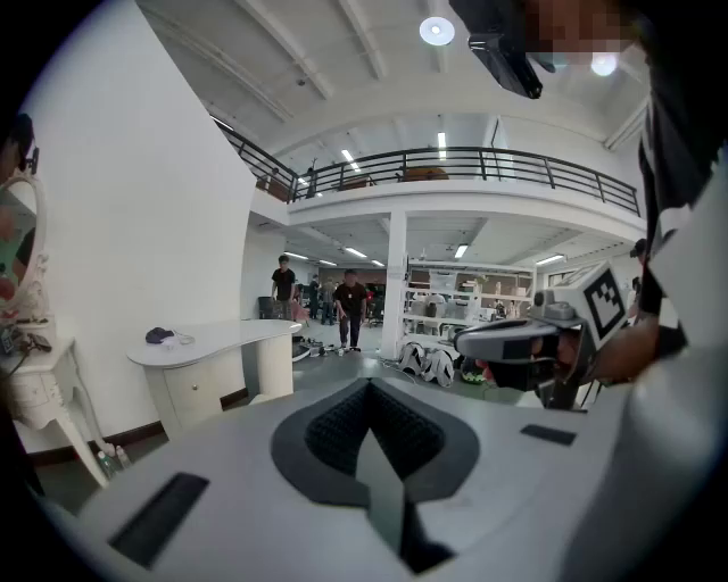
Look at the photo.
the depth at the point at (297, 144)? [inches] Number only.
152.7
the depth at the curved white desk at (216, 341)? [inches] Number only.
29.9
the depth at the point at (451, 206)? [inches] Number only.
89.8
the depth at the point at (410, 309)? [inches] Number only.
113.8
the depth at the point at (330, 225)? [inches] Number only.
164.9
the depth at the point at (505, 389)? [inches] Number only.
64.2
